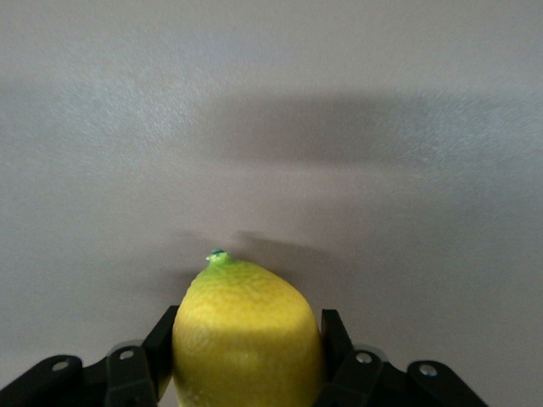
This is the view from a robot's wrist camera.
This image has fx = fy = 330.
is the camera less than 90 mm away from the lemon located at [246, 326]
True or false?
false
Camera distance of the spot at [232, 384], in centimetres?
approx. 11 cm
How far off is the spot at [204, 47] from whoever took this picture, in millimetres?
approx. 146 mm
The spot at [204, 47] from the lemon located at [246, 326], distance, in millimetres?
approx. 119 mm
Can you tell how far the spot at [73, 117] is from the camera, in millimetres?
approx. 152 mm
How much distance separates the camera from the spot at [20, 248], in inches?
approx. 7 in
